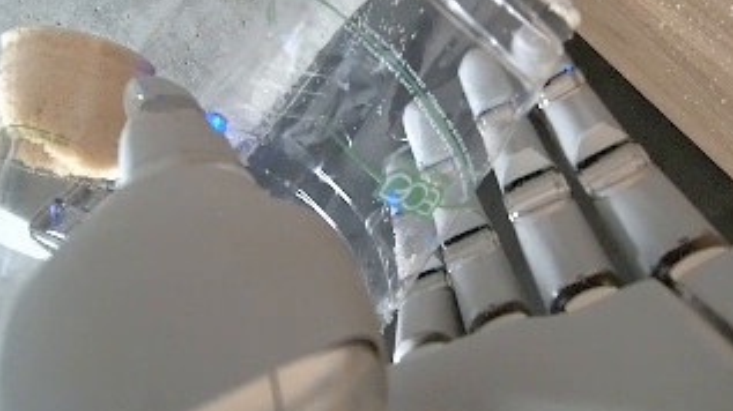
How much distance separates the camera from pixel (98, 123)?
21.5 centimetres
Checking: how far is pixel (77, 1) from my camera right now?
87.2 centimetres
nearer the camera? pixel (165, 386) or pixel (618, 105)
pixel (165, 386)
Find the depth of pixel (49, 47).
21.7 centimetres
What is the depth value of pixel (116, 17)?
90.6 centimetres
